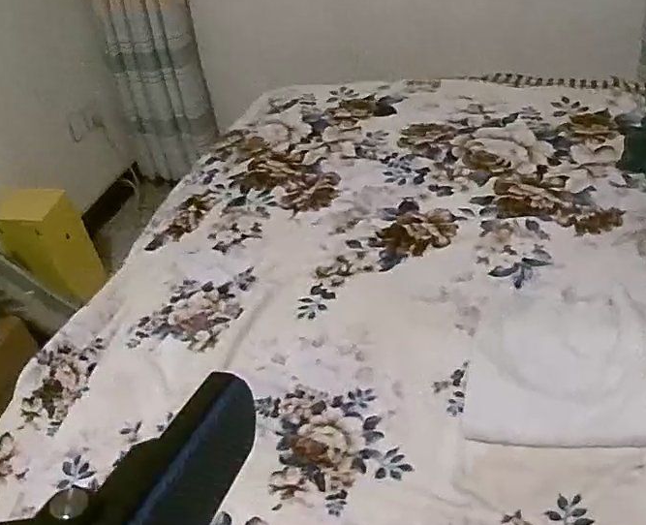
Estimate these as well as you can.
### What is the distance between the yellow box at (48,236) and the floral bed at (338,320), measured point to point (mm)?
1197mm

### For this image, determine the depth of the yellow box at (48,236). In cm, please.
171.1cm

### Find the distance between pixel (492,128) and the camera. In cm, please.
125.4cm

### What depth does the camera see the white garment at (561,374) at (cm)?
75.7cm

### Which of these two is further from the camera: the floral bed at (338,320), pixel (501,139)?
pixel (501,139)

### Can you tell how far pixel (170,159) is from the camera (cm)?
233.0cm

